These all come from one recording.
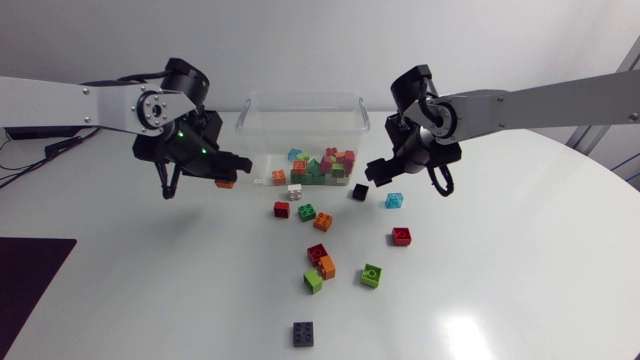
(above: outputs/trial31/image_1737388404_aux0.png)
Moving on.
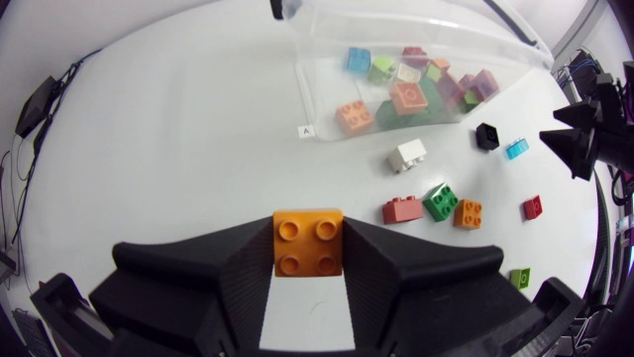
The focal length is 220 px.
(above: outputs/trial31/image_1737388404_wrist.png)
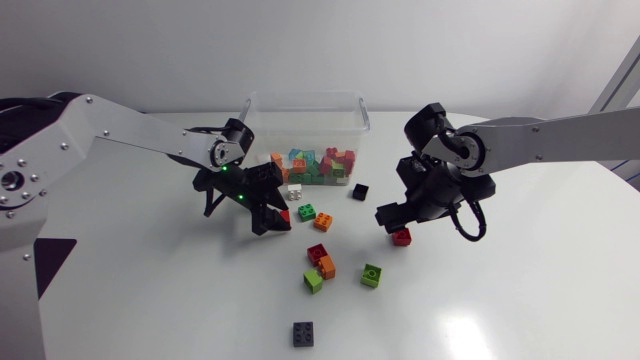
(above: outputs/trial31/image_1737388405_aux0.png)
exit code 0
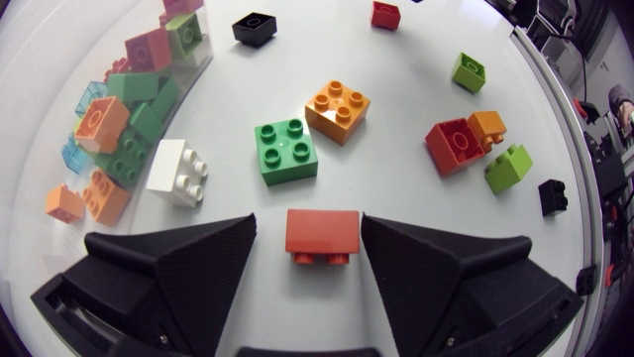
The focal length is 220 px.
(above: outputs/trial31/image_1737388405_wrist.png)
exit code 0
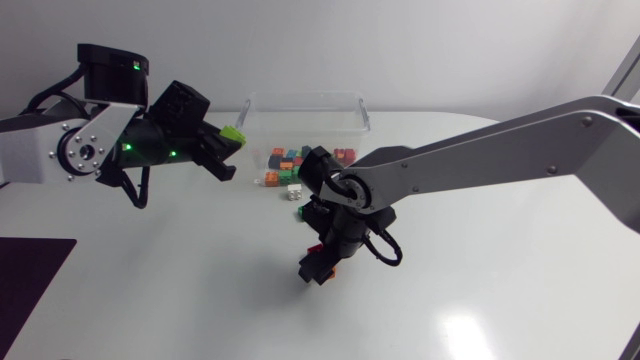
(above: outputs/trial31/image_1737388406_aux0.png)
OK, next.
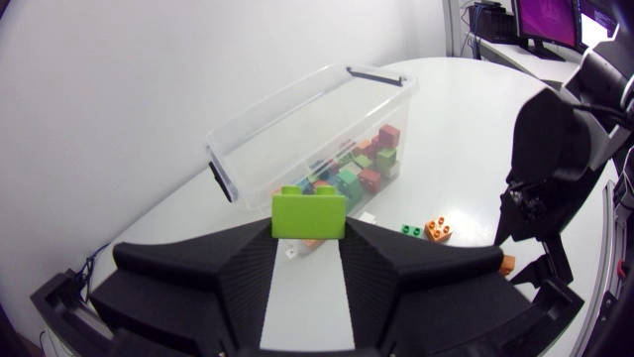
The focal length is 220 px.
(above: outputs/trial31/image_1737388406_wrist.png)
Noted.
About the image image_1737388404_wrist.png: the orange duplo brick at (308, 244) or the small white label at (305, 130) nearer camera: The orange duplo brick.
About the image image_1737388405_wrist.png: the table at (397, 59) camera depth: 7 in.
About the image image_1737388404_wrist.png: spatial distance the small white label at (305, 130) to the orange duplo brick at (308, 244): 7 in.
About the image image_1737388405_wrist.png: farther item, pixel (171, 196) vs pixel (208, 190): Pixel (208, 190).
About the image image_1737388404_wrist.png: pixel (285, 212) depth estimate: 4 in.
